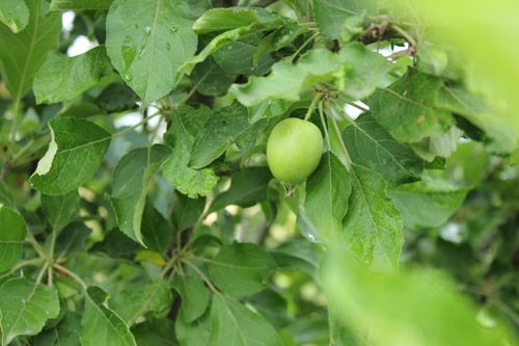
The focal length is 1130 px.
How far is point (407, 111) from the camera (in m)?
0.605
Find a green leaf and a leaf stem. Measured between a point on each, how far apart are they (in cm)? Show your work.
Green leaf: at (289, 78), depth ≈ 57.1 cm
Leaf stem: at (339, 138), depth ≈ 66.4 cm
Difference in the image plane ≈ 4.2 cm
Depth difference = 66.4 - 57.1 = 9.3 cm
Total distance = √(difference in the image plane² + depth difference²) = √(4.2² + 9.3²) = 10.2 cm
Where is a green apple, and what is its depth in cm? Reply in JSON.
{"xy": [294, 150], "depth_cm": 62.2}
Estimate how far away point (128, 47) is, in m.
0.661
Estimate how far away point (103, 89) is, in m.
0.803
